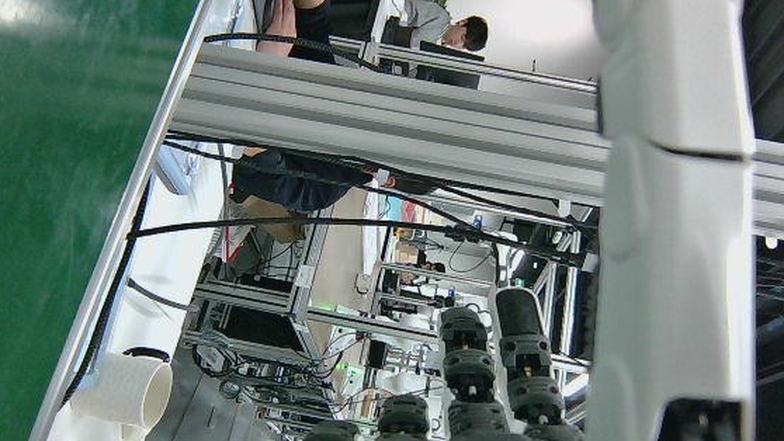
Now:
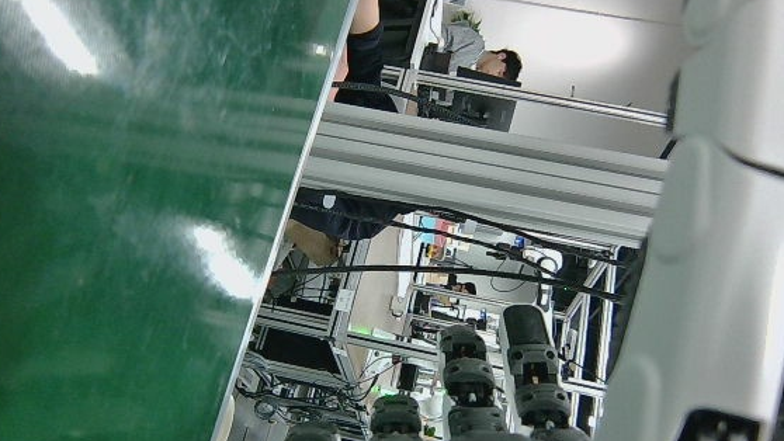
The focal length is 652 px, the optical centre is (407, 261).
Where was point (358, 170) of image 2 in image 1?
[271, 120]
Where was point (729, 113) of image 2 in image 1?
moved
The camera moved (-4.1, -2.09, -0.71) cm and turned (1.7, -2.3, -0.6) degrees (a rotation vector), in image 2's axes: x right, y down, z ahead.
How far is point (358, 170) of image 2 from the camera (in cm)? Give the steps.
Match in image 1: (271, 120)
Lens distortion: small
Corrected for the turn = (271, 120) rotated by (-1.7, 2.3, 0.6) degrees = (300, 140)
Shift in x = 300 - 358 = -58 px
Pixels from centre = 300 - 407 = -107 px
Depth = (focal length * move right - pixels from centre * move ahead) / shift = (652 * (-4.1) - (-107) * (-0.71)) / (-58) = (-2673.2 - 75.97) / (-58) = -2749.17 / (-58) = 47.4 cm
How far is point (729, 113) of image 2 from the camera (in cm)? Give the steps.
Match in image 1: it moved, so can't triangulate
Depth by eye: about 8.8 cm
